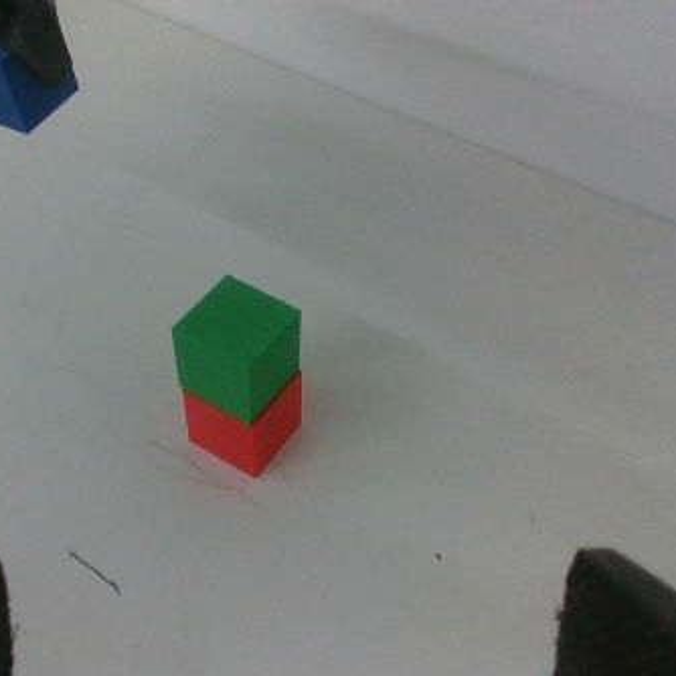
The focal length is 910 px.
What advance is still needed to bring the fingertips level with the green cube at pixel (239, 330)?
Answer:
About 35.7 cm along the axis.
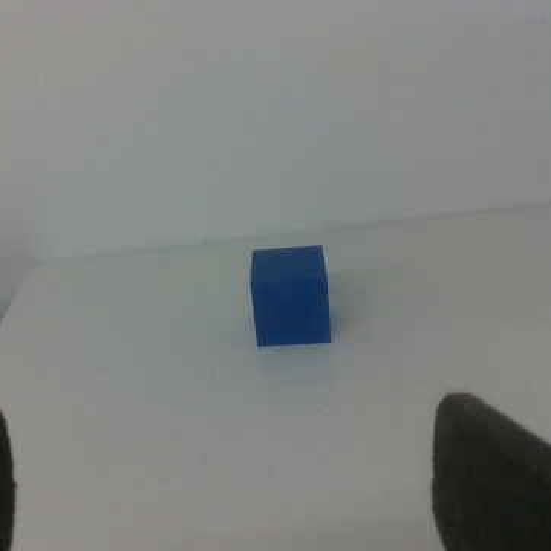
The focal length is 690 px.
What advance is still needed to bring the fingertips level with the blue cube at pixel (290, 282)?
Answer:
About 31.4 cm along the axis.
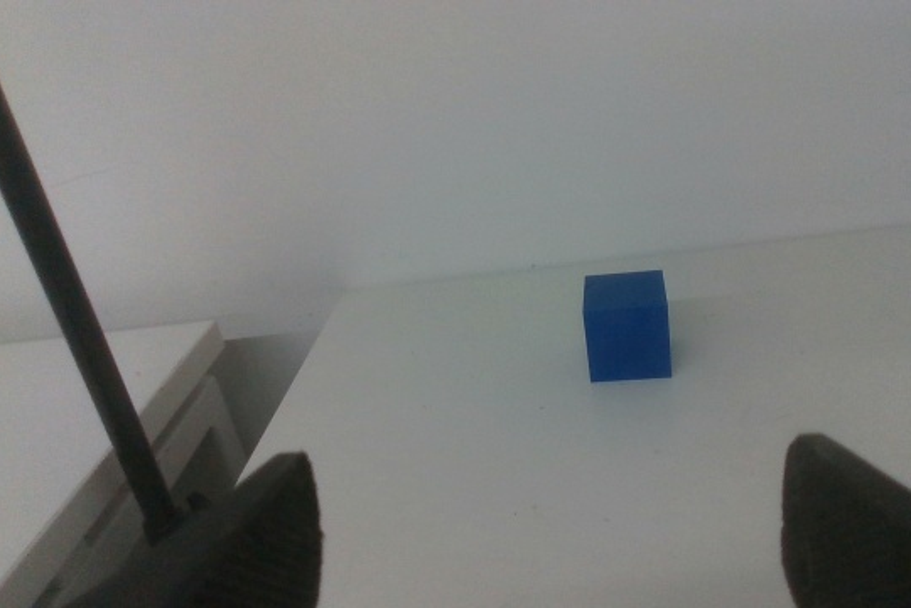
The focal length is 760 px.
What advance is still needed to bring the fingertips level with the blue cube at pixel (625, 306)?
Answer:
About 31.6 cm along the axis.
